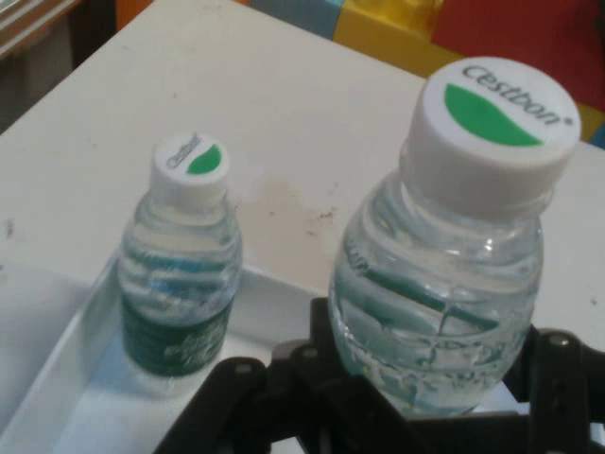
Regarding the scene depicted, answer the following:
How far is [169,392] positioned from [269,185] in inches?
8.15

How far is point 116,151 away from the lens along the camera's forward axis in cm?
47.8

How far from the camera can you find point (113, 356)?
0.364 m

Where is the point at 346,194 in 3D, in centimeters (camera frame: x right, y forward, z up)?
(3.9, 51.2, 2.9)

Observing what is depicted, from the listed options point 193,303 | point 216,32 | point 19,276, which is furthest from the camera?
point 216,32

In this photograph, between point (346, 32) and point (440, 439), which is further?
point (346, 32)

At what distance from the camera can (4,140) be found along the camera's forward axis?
457 millimetres

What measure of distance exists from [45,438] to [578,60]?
30.14 inches

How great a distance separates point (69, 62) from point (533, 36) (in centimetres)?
71.2

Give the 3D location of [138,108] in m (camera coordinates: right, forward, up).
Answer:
(-0.148, 0.517, 0.106)

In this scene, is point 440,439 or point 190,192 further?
point 190,192

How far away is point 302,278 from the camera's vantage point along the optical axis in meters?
0.442

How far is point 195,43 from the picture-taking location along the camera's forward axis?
1.966 feet

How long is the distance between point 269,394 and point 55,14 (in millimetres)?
735

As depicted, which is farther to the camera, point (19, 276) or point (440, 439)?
point (19, 276)

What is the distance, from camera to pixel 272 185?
49.7cm

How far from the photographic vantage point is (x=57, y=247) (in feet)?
1.338

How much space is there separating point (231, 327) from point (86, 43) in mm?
771

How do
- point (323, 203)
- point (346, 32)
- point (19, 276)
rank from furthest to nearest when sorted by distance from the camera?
point (346, 32) > point (323, 203) > point (19, 276)

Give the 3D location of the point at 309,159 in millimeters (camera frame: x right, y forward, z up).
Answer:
(6, 530, 62)

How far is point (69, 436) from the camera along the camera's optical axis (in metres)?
0.331

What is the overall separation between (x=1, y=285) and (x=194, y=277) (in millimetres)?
187

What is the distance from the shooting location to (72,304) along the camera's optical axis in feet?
1.259
